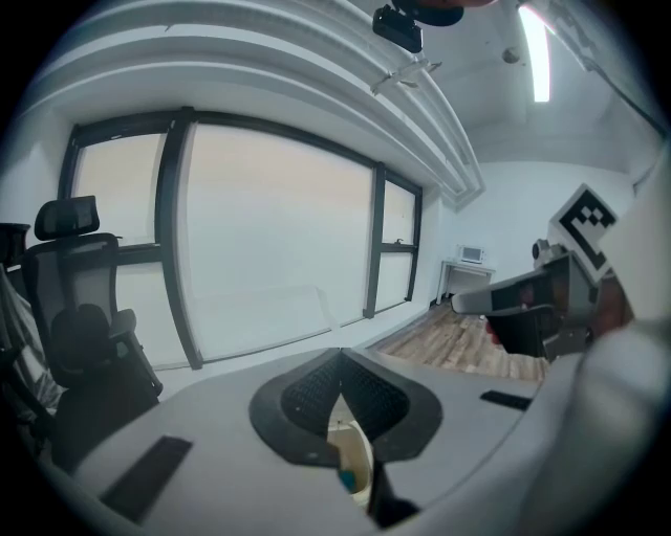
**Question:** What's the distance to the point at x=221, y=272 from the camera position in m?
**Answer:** About 0.92 metres.

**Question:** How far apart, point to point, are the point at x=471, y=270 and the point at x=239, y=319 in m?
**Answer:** About 2.91 metres.

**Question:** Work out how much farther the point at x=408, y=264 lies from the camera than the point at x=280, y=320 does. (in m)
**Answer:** About 1.00 metres.

